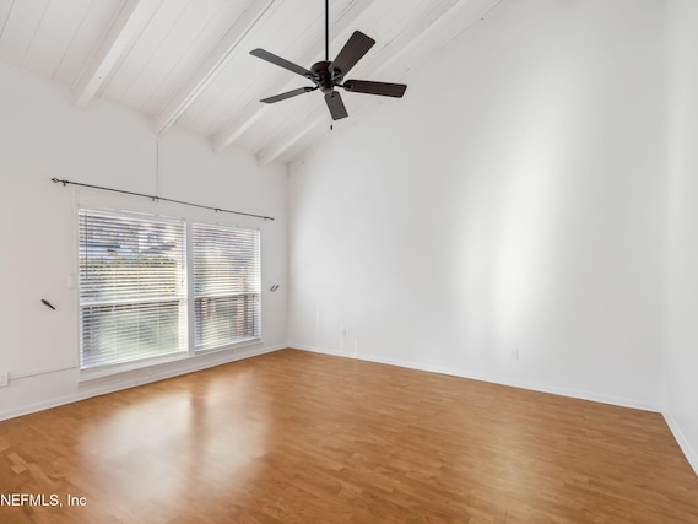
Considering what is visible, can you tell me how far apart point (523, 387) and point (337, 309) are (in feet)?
9.25

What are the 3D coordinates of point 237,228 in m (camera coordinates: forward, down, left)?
(5.48, -0.51, 1.74)

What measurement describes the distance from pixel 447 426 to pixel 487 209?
2628 mm

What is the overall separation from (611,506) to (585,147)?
130 inches

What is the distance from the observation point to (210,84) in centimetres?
410

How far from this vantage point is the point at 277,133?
17.6 ft

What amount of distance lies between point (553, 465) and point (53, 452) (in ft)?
12.0

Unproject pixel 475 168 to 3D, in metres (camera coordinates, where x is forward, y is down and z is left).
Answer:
(4.53, -1.18, -1.60)

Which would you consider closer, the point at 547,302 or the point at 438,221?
the point at 547,302

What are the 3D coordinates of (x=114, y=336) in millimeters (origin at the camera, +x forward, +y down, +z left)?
(4058, 866, 2712)

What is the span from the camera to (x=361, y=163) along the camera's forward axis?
18.1 feet

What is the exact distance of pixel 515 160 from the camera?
4236 millimetres

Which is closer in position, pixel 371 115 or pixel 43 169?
pixel 43 169

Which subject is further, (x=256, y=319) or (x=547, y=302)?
(x=256, y=319)

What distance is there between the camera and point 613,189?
3687 millimetres

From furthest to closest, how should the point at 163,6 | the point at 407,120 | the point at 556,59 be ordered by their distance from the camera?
the point at 407,120
the point at 556,59
the point at 163,6

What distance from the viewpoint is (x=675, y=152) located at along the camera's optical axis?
10.1 feet

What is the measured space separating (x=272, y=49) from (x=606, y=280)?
14.2ft

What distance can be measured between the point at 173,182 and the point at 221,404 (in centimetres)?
288

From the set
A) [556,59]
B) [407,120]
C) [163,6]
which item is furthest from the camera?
[407,120]

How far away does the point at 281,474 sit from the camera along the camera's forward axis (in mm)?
2352

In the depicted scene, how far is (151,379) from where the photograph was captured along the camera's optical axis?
14.4 feet

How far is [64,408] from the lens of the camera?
3.52 metres
